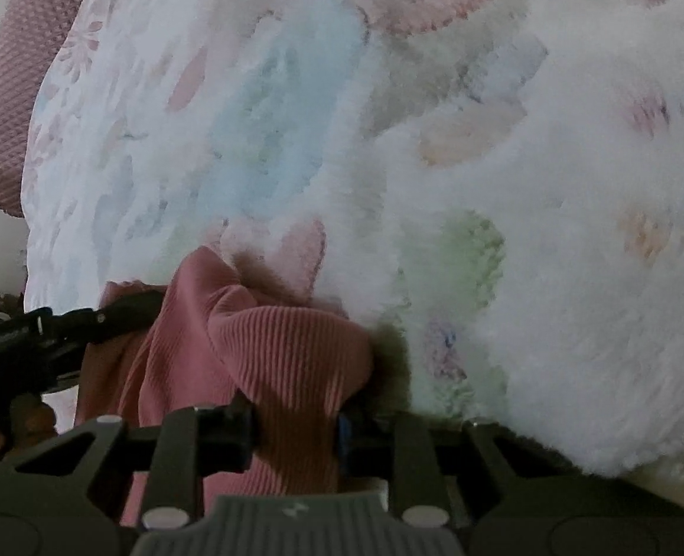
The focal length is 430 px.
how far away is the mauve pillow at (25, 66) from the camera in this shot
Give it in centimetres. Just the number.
147

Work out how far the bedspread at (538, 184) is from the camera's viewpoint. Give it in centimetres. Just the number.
11

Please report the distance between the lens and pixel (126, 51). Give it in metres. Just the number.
0.76

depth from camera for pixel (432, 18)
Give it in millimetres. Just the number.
173

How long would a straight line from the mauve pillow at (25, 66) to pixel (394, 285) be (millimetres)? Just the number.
2175

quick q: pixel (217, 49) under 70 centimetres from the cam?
Yes.

